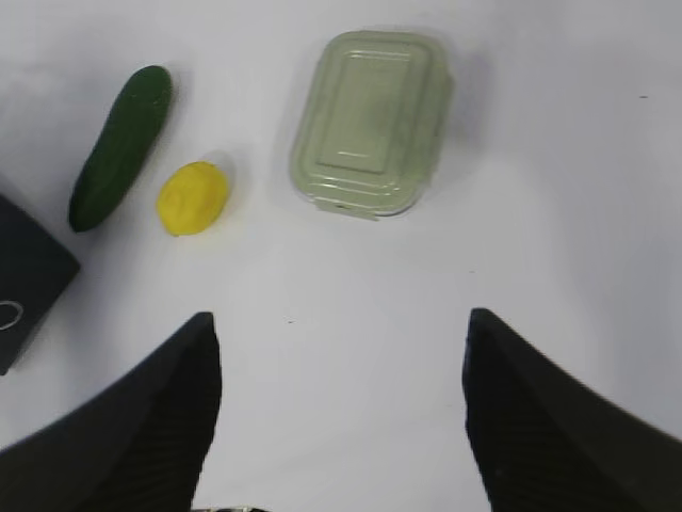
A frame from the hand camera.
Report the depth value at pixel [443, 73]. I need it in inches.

Depth: 14.6 in.

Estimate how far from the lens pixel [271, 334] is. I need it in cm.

I'd say 40.8 cm.

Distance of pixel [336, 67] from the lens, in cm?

It's roughly 39.3 cm from the lens.

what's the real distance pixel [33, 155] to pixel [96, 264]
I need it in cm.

They're about 15.5 cm apart.

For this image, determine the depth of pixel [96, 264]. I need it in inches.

Pixel [96, 264] sits about 18.7 in away.

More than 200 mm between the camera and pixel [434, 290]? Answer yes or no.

yes

